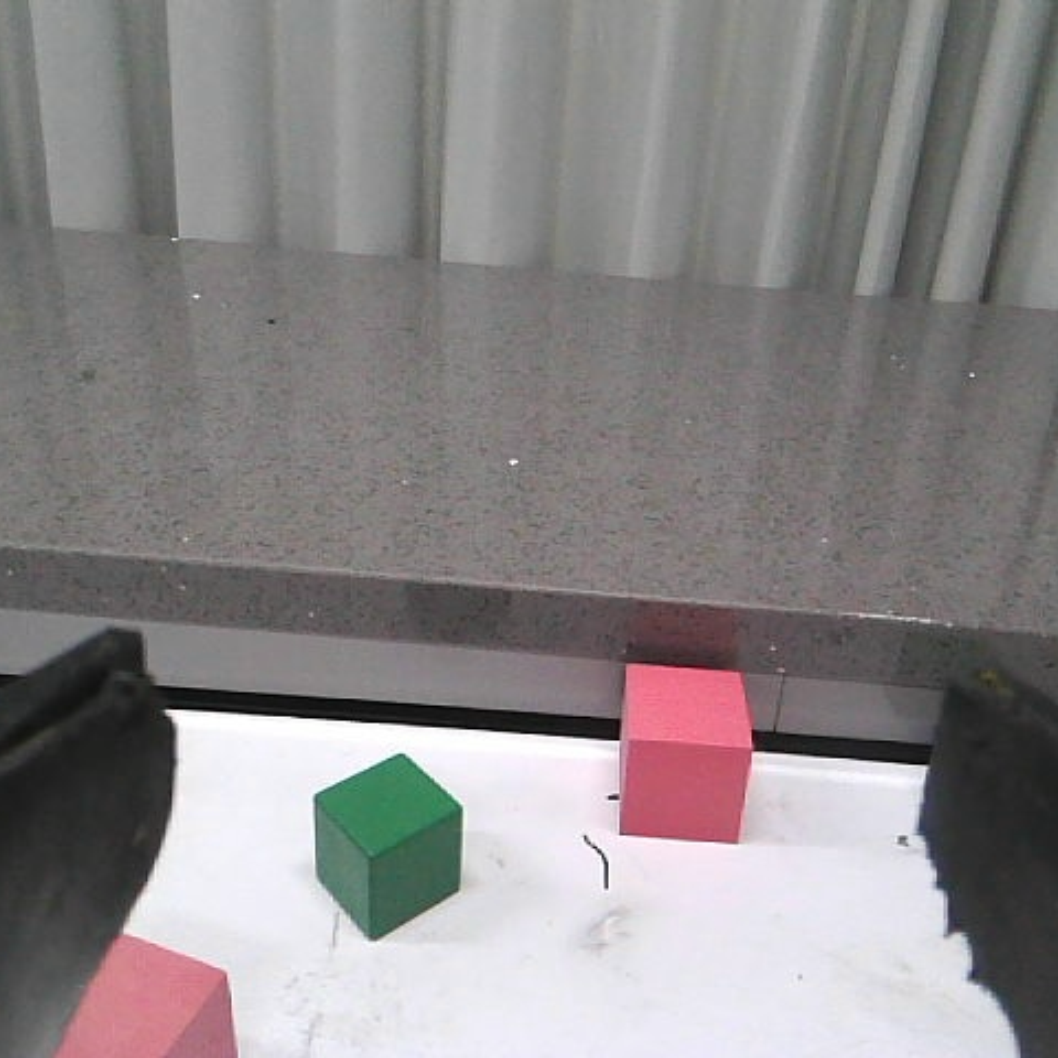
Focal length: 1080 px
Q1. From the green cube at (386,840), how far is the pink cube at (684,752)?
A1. approx. 14.3 cm

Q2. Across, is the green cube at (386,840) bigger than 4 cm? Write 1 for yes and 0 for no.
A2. 1

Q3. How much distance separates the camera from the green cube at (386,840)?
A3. approx. 45.5 cm

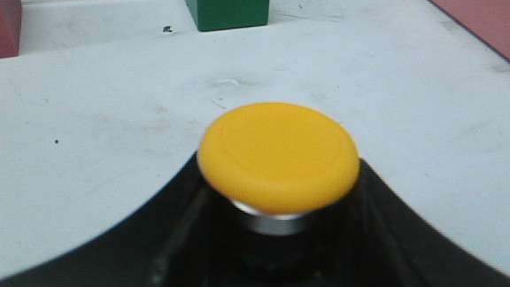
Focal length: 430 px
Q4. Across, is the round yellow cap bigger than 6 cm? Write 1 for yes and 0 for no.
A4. 0

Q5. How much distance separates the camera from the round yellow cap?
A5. approx. 10.2 cm

